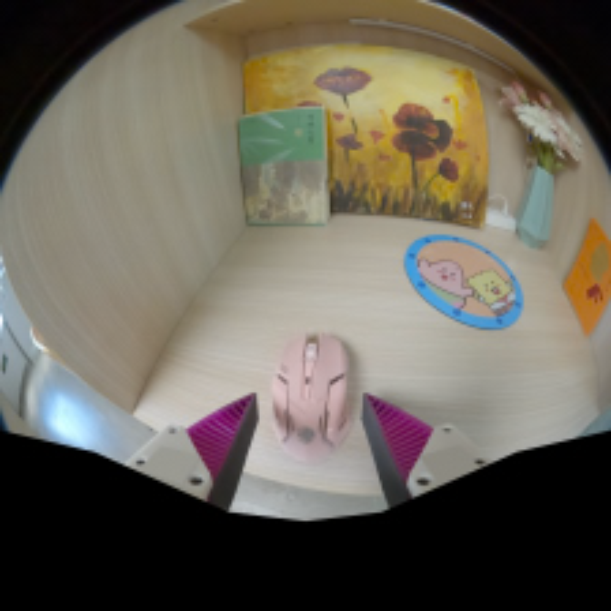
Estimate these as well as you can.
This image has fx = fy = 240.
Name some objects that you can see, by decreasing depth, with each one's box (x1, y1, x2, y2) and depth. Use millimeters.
1. green book: [240, 106, 330, 226]; 369 mm
2. round blue coaster: [404, 235, 524, 330]; 296 mm
3. pink computer mouse: [273, 333, 349, 464]; 184 mm

